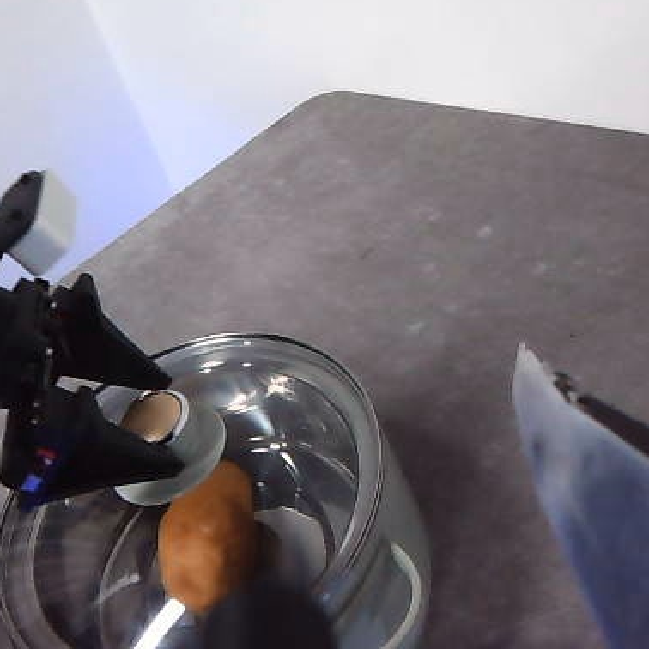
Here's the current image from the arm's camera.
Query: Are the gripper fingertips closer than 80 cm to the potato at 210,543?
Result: yes
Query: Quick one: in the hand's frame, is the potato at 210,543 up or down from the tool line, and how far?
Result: down by 26.3 cm
